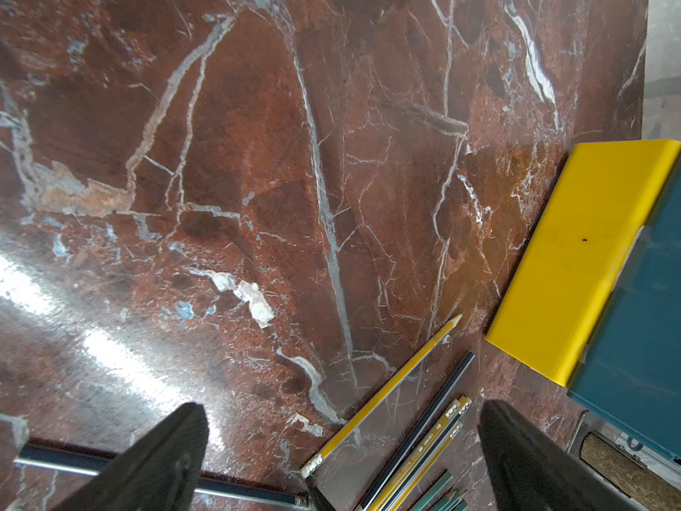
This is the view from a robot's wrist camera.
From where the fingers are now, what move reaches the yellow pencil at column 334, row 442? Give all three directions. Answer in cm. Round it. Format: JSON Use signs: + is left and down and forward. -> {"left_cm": 1, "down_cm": 14, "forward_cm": 8}
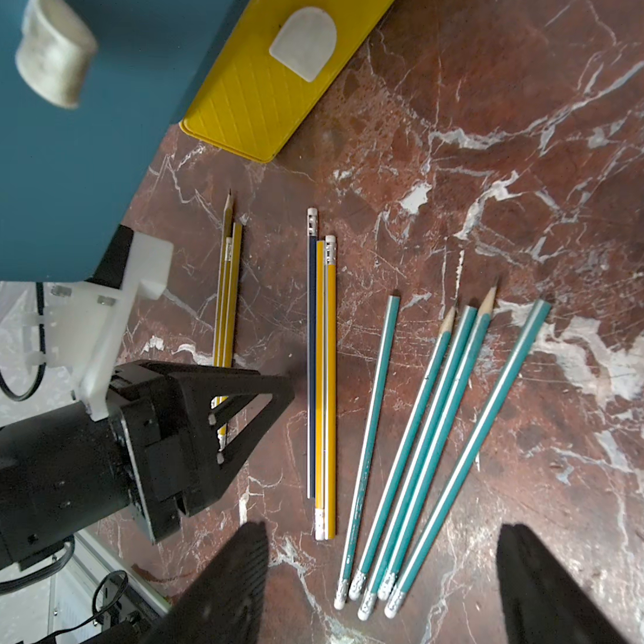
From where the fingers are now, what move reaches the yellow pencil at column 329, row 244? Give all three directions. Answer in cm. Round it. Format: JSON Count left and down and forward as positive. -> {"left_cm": 4, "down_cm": 0, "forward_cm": 20}
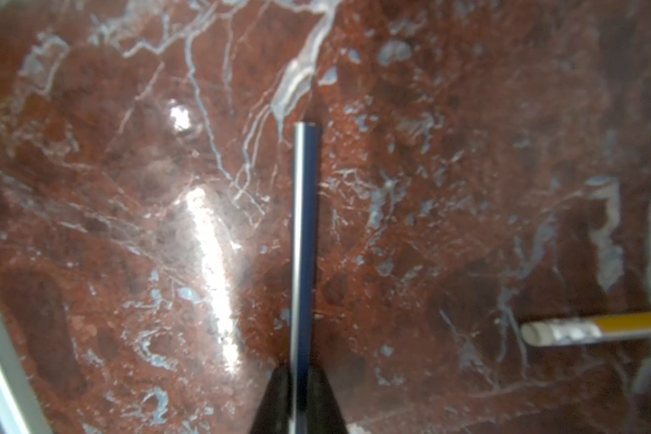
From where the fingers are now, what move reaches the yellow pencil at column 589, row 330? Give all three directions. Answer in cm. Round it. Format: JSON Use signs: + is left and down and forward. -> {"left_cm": -9, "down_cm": -2, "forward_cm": 0}
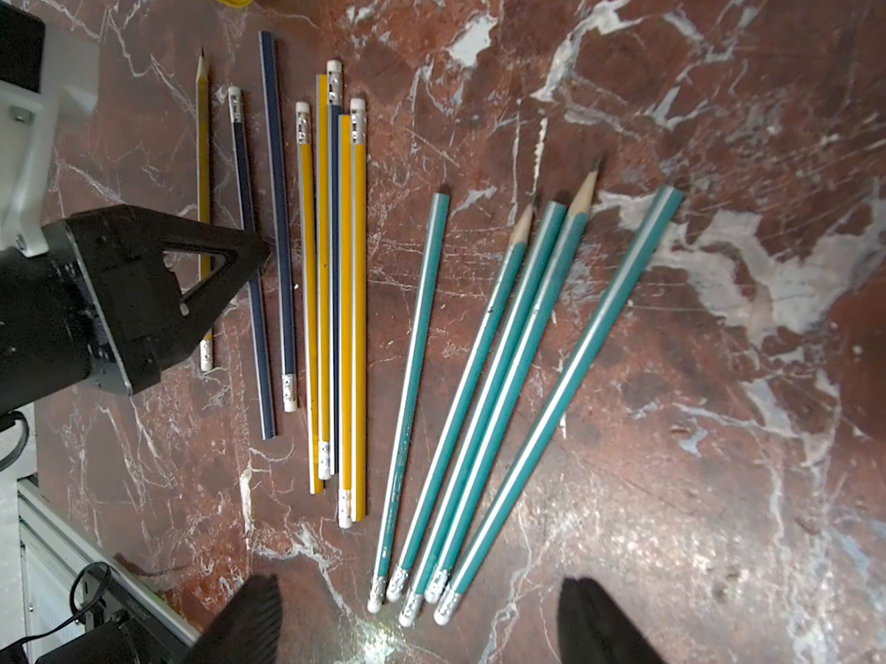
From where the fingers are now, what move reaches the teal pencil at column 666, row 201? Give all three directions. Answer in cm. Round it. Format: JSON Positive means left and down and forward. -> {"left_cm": -8, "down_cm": -5, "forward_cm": 9}
